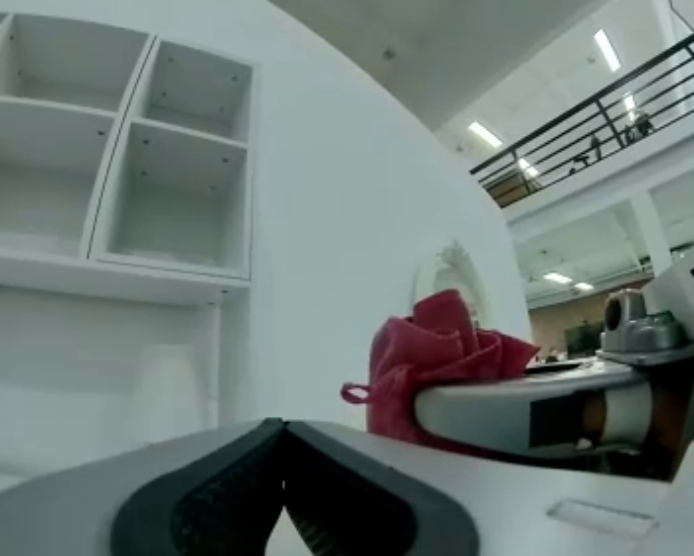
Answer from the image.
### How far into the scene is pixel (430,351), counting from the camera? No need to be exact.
It's 14 cm away.

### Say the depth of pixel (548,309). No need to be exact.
Pixel (548,309) sits about 600 cm away.

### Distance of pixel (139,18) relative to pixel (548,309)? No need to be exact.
Just about 746 cm.

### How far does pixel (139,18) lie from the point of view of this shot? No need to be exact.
It's about 73 cm away.

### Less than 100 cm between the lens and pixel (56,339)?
Yes.

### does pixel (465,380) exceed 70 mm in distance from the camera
Yes.

